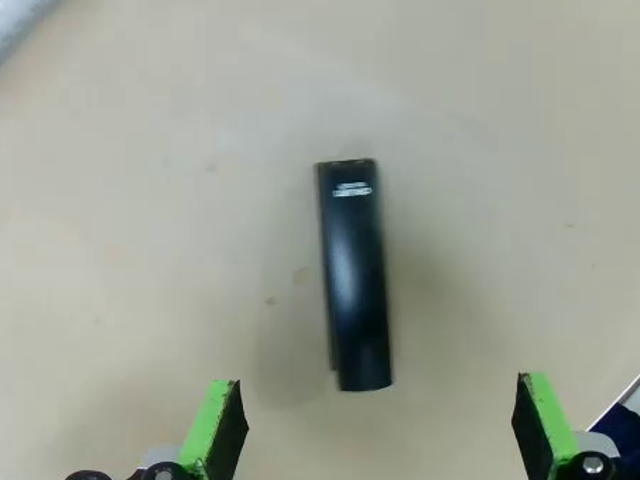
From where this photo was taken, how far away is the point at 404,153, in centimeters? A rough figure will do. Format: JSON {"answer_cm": 27}
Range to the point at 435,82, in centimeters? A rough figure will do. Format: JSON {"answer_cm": 27}
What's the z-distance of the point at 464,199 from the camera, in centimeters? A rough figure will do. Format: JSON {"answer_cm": 28}
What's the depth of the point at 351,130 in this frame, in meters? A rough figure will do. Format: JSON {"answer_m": 0.27}
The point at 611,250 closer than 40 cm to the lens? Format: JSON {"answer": true}
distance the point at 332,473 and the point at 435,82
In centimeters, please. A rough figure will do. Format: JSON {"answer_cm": 25}
